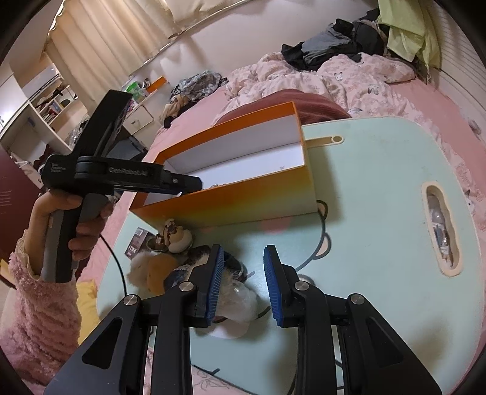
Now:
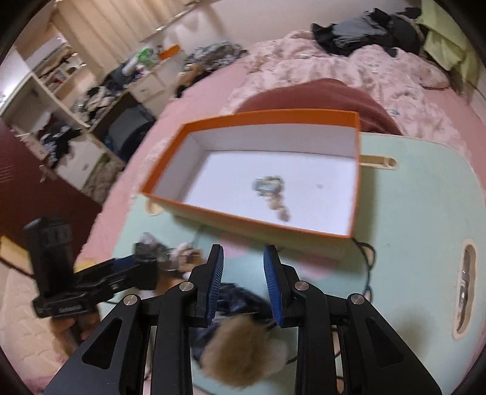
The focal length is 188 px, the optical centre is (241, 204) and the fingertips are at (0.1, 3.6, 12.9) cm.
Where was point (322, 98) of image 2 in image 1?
[276, 103]
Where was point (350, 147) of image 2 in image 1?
[297, 133]
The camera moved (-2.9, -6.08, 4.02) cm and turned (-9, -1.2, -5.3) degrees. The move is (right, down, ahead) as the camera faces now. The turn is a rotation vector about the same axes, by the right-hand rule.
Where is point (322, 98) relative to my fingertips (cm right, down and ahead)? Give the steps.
In image 1: (276, 103)
Lens distortion: too large to triangulate
Depth ≈ 23.2 cm
Right of the camera ≈ 12.2 cm
Down from the camera ≈ -16.0 cm
Offset = (right, down, depth) - fingertips = (12.2, -16.0, 23.2) - (0.1, 3.6, 12.9) = (12.1, -19.6, 10.3) cm
Is that point where the fingertips would close? no
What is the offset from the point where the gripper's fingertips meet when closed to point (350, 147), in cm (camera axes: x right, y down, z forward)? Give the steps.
In image 1: (297, 133)
Lens distortion: large, but it has little effect on this depth
Without the rotation = (297, 133) rotated by (9, 1.2, 5.3) degrees = (314, 103)
Disparity in y = 103 - 147 = -44 px
Pixels from centre = 103 - 204 = -101 px
Depth = (focal length × move down - pixels from centre × move ahead) / disparity = (188 × (-6.08) - (-101) × 4.02) / (-44) = (-1143.04 - (-406.02)) / (-44) = -737.02 / (-44) = 16.8 cm
Right of the camera ≈ 11.6 cm
Down from the camera ≈ -6.0 cm
Offset = (right, down, depth) - fingertips = (11.6, -6.0, 16.8) - (0.1, 3.6, 12.9) = (11.5, -9.6, 3.9) cm
Is that point where the fingertips would close? no
